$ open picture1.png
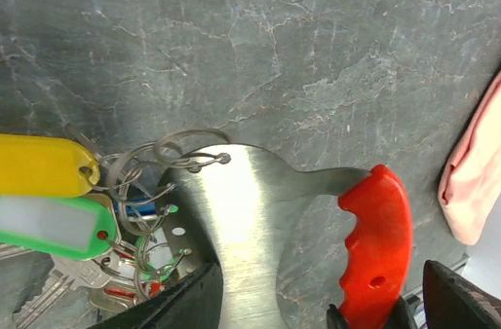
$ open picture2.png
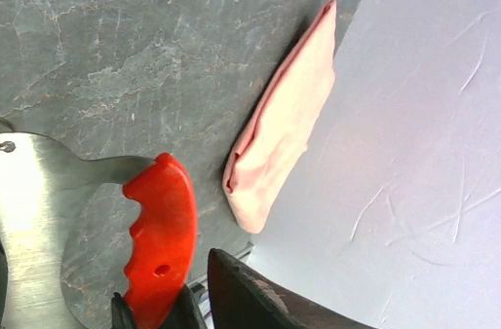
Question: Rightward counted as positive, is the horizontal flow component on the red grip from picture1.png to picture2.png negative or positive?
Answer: Negative

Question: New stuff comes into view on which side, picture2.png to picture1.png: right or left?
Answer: Left

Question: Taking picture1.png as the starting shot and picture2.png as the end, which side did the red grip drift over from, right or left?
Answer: Right

